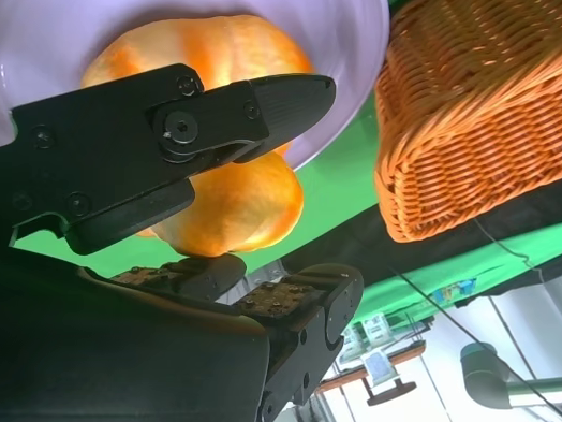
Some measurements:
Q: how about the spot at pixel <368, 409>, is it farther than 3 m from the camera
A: No.
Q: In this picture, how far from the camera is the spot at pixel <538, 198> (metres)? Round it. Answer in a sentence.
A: Along the camera's viewing axis, the spot at pixel <538, 198> is 0.71 m out.
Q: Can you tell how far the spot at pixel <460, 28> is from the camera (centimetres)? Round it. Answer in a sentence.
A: In camera coordinates, the spot at pixel <460, 28> has a depth of 18 cm.
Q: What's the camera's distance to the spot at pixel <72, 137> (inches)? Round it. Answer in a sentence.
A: In camera coordinates, the spot at pixel <72, 137> has a depth of 3 in.
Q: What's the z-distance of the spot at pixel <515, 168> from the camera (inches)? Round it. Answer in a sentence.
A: The camera is separated from the spot at pixel <515, 168> by 12 in.
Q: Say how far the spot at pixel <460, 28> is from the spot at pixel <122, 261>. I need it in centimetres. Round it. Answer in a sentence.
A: The actual distance between the spot at pixel <460, 28> and the spot at pixel <122, 261> is close to 30 cm.
